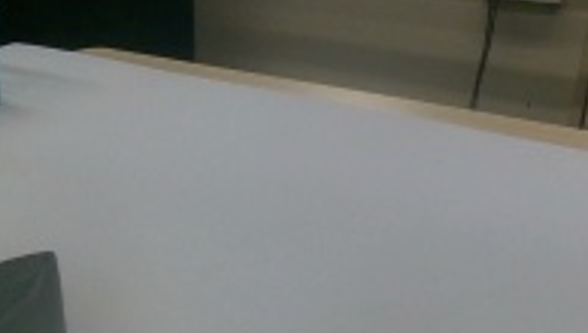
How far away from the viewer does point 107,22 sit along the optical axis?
1262mm

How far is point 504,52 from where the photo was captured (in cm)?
148.4

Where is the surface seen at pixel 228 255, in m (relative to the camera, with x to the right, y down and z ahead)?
(-0.030, 0.042, 0.306)

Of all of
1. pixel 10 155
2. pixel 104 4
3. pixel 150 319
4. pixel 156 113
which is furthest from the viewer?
pixel 104 4

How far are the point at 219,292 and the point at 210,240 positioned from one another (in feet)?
0.15

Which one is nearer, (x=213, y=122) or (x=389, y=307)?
(x=389, y=307)

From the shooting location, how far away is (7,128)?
47.2cm

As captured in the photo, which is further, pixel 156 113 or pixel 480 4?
pixel 480 4

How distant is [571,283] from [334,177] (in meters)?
0.15

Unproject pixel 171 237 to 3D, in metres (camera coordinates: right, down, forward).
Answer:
(-0.060, 0.035, 0.323)

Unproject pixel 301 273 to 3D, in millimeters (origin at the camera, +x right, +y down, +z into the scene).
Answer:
(4, 48, 290)

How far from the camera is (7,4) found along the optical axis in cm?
108.4

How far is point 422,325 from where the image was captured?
10.01 inches

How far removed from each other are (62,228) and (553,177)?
0.27 metres

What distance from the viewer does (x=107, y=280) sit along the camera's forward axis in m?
0.29

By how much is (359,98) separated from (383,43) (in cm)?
105.4

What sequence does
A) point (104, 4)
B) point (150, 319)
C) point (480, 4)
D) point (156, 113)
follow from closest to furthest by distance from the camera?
point (150, 319) < point (156, 113) < point (104, 4) < point (480, 4)

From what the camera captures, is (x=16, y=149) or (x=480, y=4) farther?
(x=480, y=4)

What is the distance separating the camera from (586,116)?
1.44m

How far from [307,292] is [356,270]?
0.03 metres

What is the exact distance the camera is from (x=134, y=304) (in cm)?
27.1

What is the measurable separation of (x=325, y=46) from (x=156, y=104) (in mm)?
1209

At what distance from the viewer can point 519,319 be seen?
10.12 inches
